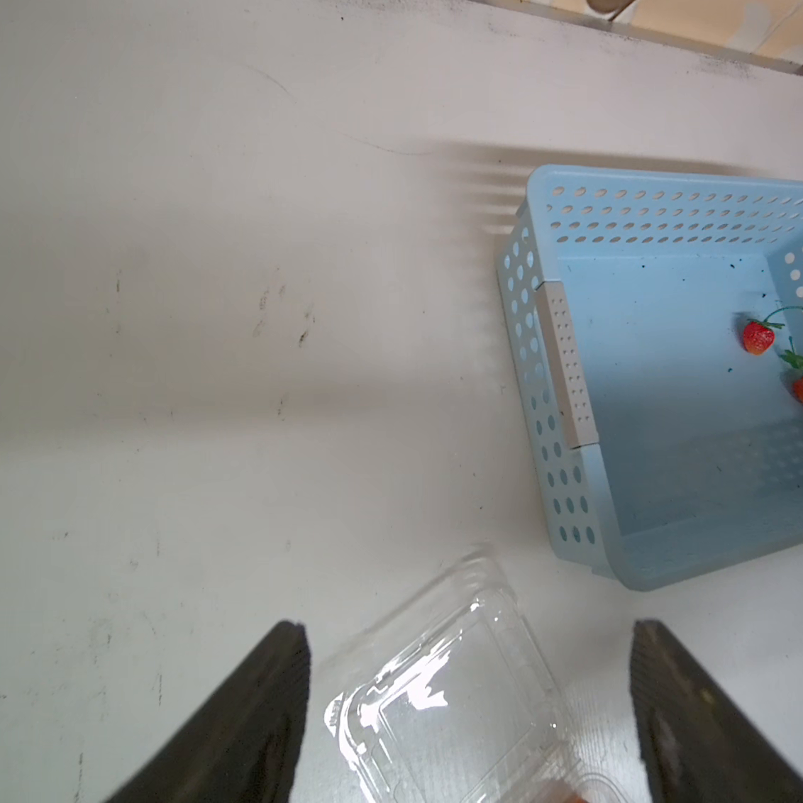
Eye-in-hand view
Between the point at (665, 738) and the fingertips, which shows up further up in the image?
The fingertips are further up in the image.
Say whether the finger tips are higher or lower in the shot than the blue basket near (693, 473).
The finger tips are lower in the shot.
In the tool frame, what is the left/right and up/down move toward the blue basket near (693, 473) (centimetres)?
You'd move 15.8cm to the right and 12.3cm down.
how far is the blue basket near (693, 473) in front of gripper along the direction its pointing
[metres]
The blue basket near (693, 473) is 0.210m ahead.
